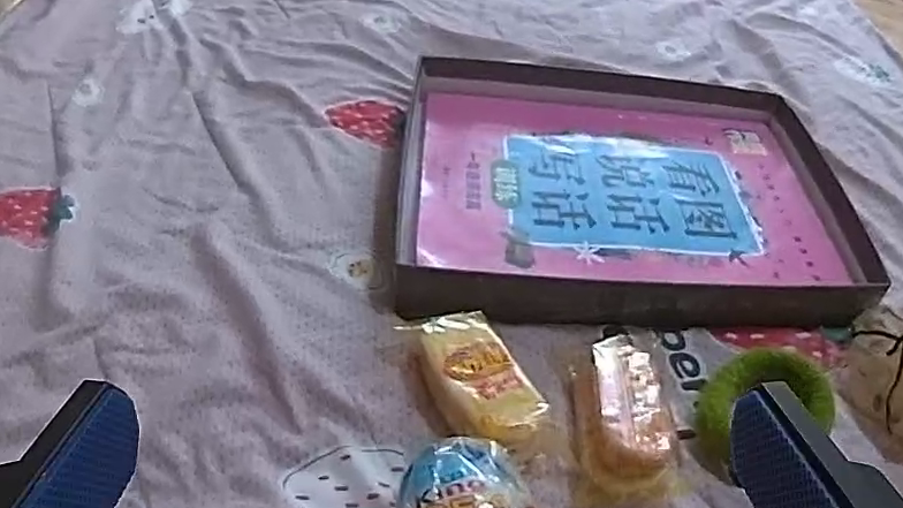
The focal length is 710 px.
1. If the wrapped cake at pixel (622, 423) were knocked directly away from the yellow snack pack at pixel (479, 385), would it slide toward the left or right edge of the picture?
right
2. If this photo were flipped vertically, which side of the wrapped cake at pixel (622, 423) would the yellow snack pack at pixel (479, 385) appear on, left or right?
left
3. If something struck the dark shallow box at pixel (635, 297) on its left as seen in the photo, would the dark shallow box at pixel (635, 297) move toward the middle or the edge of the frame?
the edge
